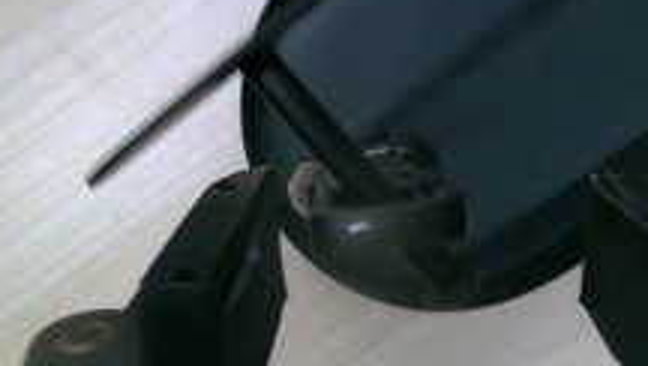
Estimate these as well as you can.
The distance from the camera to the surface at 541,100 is 25.5 cm.
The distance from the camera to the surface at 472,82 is 25.4 cm.
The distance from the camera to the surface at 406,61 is 25.3 cm.
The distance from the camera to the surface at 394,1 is 24.9 cm.
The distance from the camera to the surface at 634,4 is 24.5 cm.
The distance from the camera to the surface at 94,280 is 28.0 cm.
